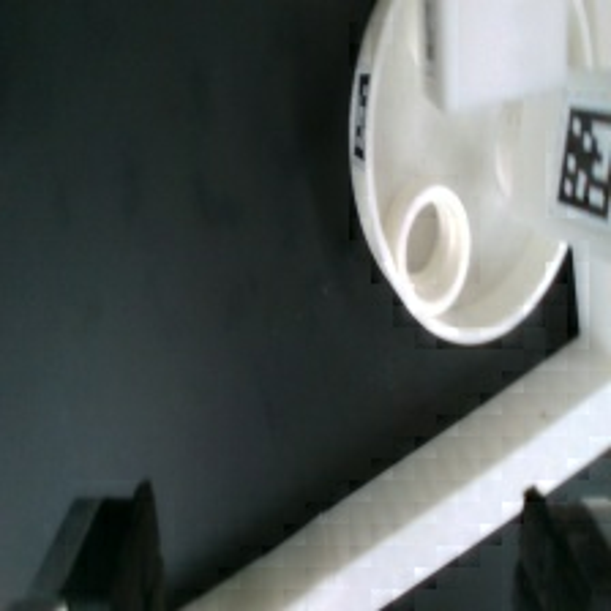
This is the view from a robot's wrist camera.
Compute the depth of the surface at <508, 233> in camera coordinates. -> about 8.3 inches
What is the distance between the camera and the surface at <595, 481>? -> about 10.1 inches
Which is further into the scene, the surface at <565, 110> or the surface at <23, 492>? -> the surface at <23, 492>
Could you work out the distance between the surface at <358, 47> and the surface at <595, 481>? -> about 8.0 inches
